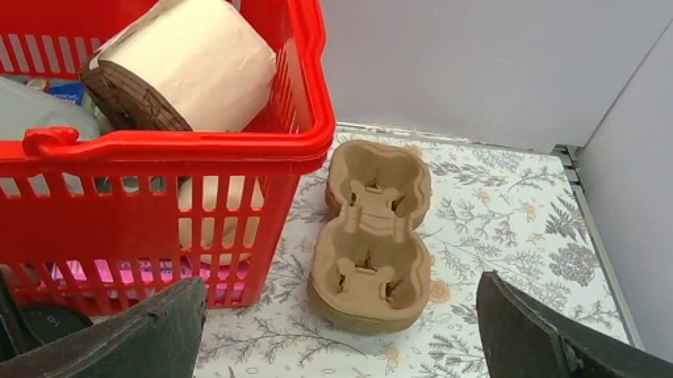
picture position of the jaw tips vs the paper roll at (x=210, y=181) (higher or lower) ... lower
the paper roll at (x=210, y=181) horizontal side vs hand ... left
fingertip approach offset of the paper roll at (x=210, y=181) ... 13.6cm
